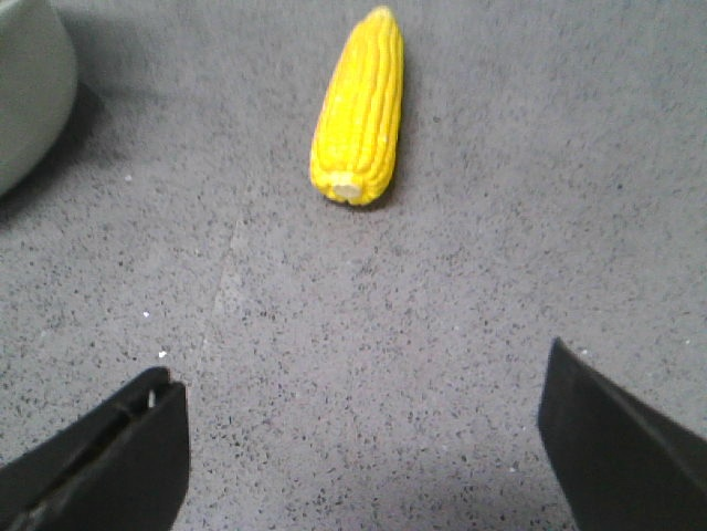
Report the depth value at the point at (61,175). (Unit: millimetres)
365 millimetres
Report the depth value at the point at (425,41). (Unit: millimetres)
434 millimetres
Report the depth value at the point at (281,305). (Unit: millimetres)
304 millimetres
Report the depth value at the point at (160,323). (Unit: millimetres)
301 millimetres
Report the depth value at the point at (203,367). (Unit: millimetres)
285 millimetres
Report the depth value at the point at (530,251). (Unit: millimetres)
317 millimetres
